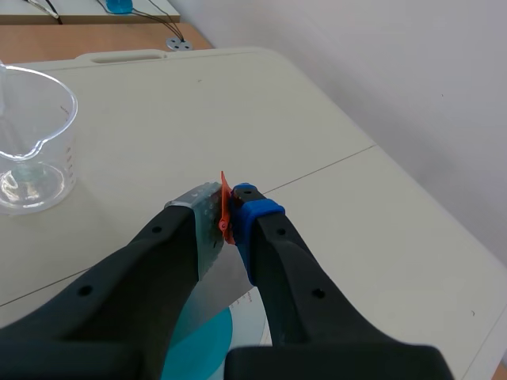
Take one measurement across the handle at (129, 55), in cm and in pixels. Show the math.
Physical size ~ 12.3 cm
Opposite edges: (76, 59), (168, 53)
Size in the image = sqrt((168 - 76)**2 + (59 - 53)**2) = 92 px
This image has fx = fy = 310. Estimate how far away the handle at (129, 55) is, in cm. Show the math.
Distance = focal length * physical size / size in the image = 310 * 12.3 / 92 = 41.4 cm
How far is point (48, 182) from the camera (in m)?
0.232
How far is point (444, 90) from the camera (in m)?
0.503
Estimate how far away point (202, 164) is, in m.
0.341
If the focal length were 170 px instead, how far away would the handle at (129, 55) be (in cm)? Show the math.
Distance = focal length * physical size / size in the image = 170 * 12.3 / 92 = 22.7 cm
